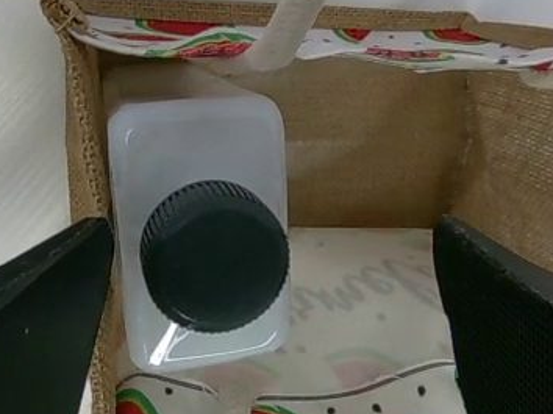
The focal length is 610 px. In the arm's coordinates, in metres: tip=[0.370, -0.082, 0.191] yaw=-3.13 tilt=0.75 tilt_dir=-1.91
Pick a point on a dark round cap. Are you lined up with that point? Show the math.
Dark round cap: pixel (214, 247)
Going straight down, the gripper lands at: (266, 232)
Error right in the image ≈ -0.014 m
Error up in the image ≈ -0.002 m
Image right, in the arm's axes = (cos(yaw), sin(yaw)) = (cos(-3.13), sin(-3.13)) = (-1.000, -0.012)
Image up, in the arm's axes = (-sin(yaw), cos(yaw)) = (0.012, -1.000)
Move = error right · image right + error up · image up = -0.014 · (-1.000, -0.012) + (-0.002) · (0.012, -1.000) = (0.014, 0.002) m
Target = tip + move = (0.370, -0.082) + (0.014, 0.002) = (0.384, -0.080) m
Length of the move = √(0.014² + 0.002²) = 0.014 m
Lined up (within 0.02 m)? 0.014 < 0.02, so yes
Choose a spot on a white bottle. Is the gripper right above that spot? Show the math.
White bottle: pixel (197, 144)
Going straight down, the gripper lands at: (266, 232)
Error right in the image ≈ -0.014 m
Error up in the image ≈ 0.020 m
Image right, in the arm's axes = (cos(yaw), sin(yaw)) = (cos(-3.13), sin(-3.13)) = (-1.000, -0.012)
Image up, in the arm's axes = (-sin(yaw), cos(yaw)) = (0.012, -1.000)
Move = error right · image right + error up · image up = -0.014 · (-1.000, -0.012) + 0.020 · (0.012, -1.000) = (0.014, -0.020) m
Target = tip + move = (0.370, -0.082) + (0.014, -0.020) = (0.384, -0.102) m
Length of the move = √(0.014² + (-0.020)²) = 0.024 m
Lined up (within 0.02 m)? 0.024 ≥ 0.02, so no
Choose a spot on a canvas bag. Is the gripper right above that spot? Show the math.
Canvas bag: pixel (552, 172)
Going straight down, the gripper lands at: (266, 232)
Error right in the image ≈ 0.138 m
Error up in the image ≈ -0.007 m, after correcting for the viewing angle (in raw pixels, the point is above the landing spot)
Image right, in the arm's axes = (cos(yaw), sin(yaw)) = (cos(-3.13), sin(-3.13)) = (-1.000, -0.012)
Image up, in the arm's axes = (-sin(yaw), cos(yaw)) = (0.012, -1.000)
Move = error right · image right + error up · image up = 0.138 · (-1.000, -0.012) + (-0.007) · (0.012, -1.000) = (-0.138, 0.005) m
Target = tip + move = (0.370, -0.082) + (-0.138, 0.005) = (0.232, -0.077) m
Length of the move = √((-0.138)² + 0.005²) = 0.138 m
Lined up (within 0.02 m)? 0.138 ≥ 0.02, so no
